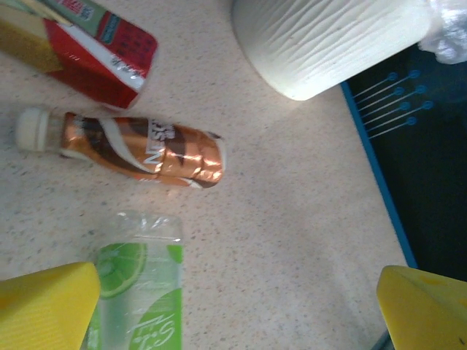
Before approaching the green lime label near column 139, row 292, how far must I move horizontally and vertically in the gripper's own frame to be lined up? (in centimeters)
left 6 centimeters; down 8 centimeters
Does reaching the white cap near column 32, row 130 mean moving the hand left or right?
left
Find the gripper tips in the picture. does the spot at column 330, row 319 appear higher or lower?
lower
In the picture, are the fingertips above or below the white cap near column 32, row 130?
below
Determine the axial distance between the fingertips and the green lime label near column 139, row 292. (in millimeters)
62 millimeters
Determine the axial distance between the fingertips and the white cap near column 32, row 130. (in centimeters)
12 centimeters
